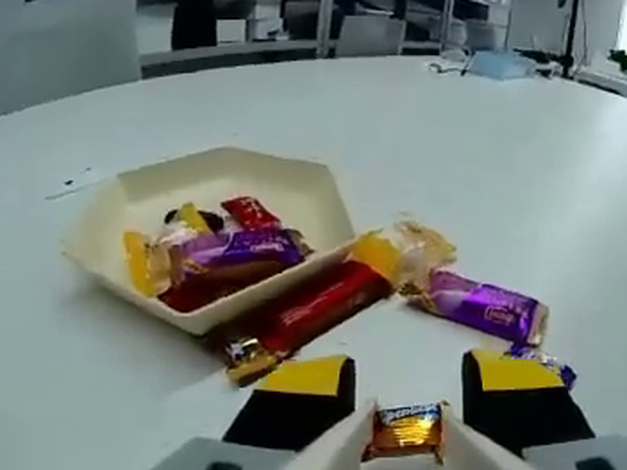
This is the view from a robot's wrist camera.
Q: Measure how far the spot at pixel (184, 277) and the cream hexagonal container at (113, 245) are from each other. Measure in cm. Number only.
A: 10.7
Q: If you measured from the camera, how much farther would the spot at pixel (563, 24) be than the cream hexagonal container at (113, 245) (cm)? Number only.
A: 330.9
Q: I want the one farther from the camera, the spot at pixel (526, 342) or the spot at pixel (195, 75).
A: spot at pixel (195, 75)
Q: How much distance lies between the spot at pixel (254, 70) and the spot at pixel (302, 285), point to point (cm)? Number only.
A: 88.4
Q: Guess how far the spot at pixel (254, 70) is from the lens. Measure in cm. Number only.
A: 94.9
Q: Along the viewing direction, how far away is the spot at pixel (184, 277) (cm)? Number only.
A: 19.0
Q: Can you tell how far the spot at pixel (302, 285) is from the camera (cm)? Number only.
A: 21.5
